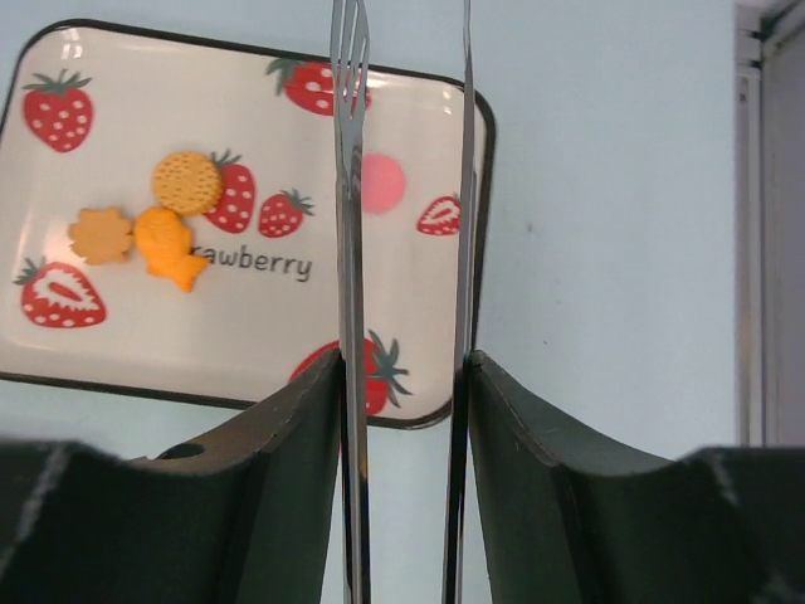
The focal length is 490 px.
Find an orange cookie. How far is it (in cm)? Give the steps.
Position in the image: (102, 232)
Endpoints: (71, 238), (130, 235)
Size in the image = √((130 − 71)² + (238 − 235)²) = 59 px
Actual size ≈ 4.0 cm
Depth = focal length × actual size / size in the image = 490 × 4.0 / 59 = 33.2 cm
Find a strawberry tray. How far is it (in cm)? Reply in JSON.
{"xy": [107, 100], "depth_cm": 36.6}
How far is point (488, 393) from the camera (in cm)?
11.0
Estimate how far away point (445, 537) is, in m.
0.339
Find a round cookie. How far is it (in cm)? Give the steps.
Position in the image: (185, 181)
Endpoints: (157, 165), (218, 199)
Size in the image = √((218 − 157)² + (199 − 165)²) = 70 px
Actual size ≈ 5.1 cm
Depth = focal length × actual size / size in the image = 490 × 5.1 / 70 = 35.7 cm
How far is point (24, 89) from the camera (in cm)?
35.1
